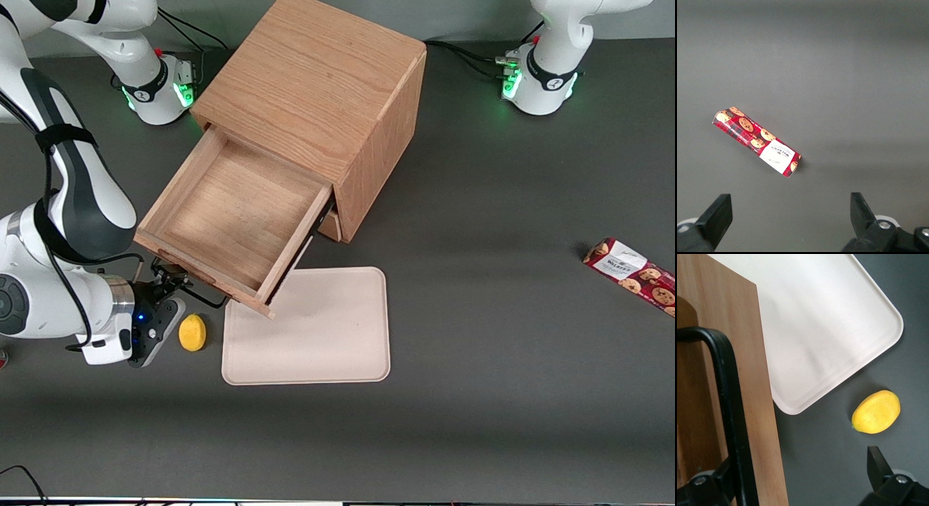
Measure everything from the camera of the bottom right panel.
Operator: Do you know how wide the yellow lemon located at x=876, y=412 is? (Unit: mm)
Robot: 55 mm or so.
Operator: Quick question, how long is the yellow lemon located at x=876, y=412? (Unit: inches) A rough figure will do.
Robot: It measures roughly 3 in.
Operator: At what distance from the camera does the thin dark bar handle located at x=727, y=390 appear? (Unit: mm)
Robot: 111 mm or so.
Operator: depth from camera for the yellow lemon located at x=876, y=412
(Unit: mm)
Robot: I'd say 311 mm.
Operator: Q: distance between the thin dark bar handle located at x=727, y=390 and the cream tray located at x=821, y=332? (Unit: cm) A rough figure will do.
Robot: Around 27 cm.
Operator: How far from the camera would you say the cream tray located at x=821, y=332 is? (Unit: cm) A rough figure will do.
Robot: Its depth is about 36 cm.
